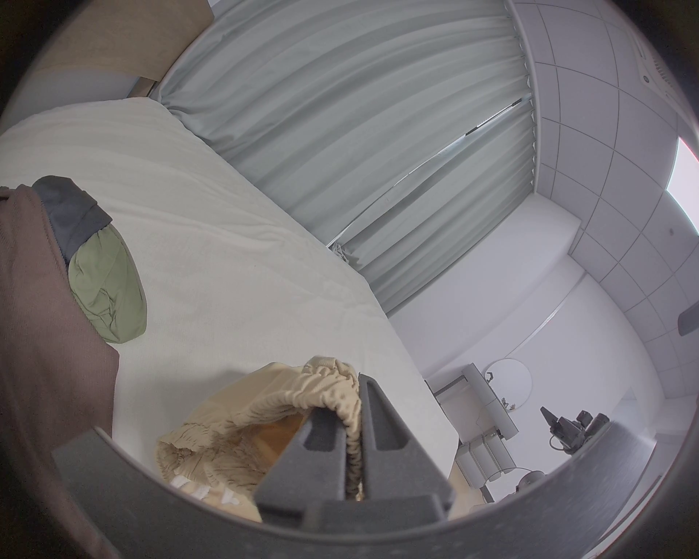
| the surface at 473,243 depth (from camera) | 2.002 m |
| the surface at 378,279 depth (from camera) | 1.882 m |
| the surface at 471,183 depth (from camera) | 1.398 m |
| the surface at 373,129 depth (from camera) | 0.914 m |
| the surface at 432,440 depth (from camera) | 0.542 m |
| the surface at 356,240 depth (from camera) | 1.464 m |
